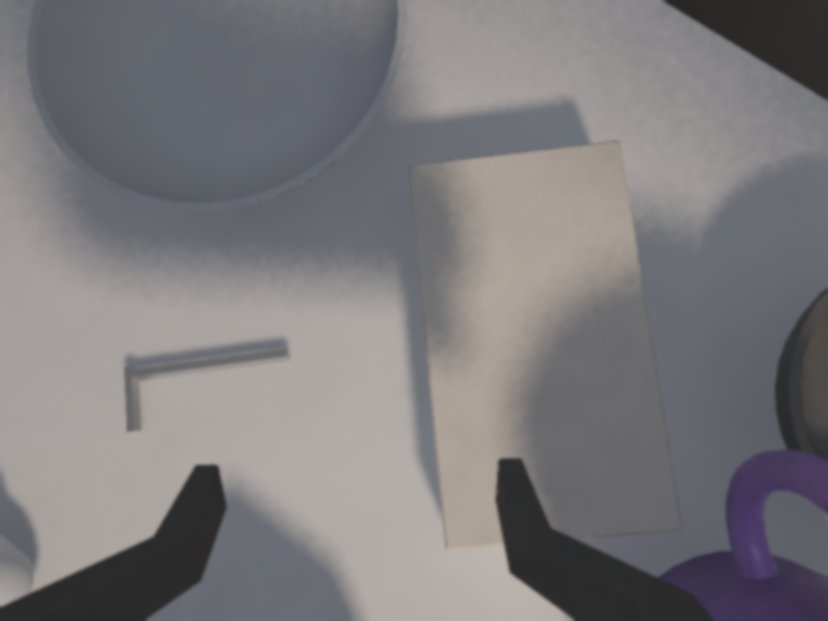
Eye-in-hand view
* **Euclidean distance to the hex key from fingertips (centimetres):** 11.8
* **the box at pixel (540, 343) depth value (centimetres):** 18.9
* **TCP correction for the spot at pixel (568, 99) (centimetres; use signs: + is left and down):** -7.3, -5.7
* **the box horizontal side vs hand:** right
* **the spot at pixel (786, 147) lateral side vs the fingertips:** right
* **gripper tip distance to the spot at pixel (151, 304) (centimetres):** 14.1
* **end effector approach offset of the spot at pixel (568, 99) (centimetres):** 14.4
